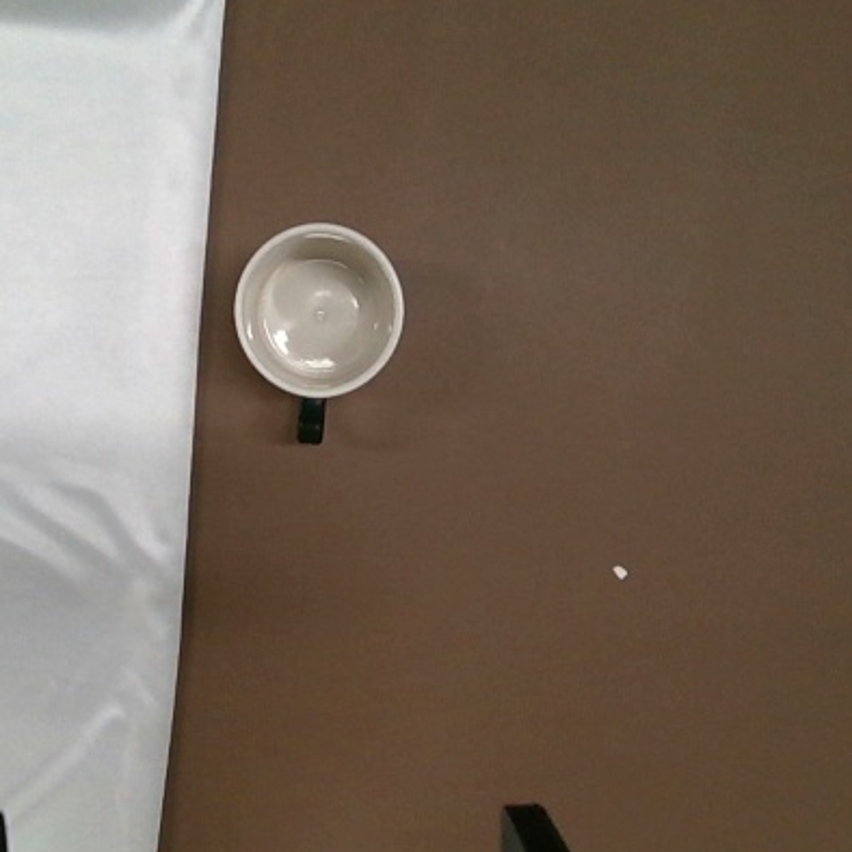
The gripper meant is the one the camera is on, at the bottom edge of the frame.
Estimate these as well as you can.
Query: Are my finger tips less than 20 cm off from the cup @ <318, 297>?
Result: No.
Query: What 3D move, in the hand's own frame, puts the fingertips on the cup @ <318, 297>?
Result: 1.9 cm right, then 15.7 cm up, then 40.3 cm forward.
